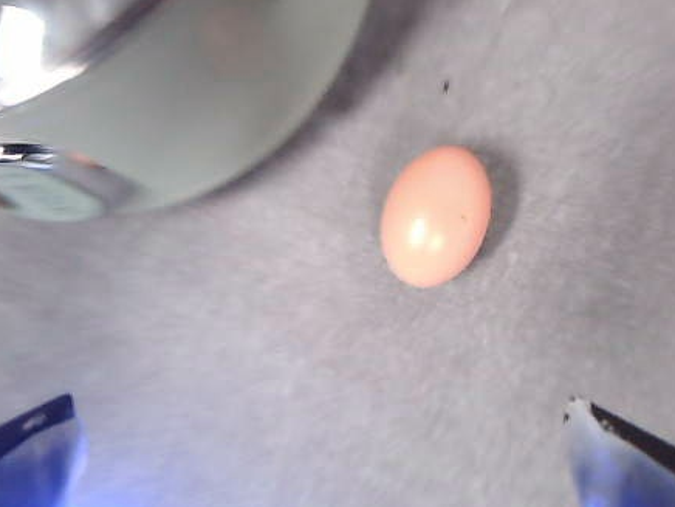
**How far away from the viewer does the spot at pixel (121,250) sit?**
about 35.4 centimeters

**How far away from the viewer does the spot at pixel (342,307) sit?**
about 31.7 centimeters

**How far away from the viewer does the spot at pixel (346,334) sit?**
about 31.5 centimeters

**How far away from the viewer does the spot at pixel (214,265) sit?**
about 33.8 centimeters

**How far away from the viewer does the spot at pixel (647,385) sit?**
about 27.7 centimeters

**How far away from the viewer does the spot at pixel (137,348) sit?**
about 34.1 centimeters

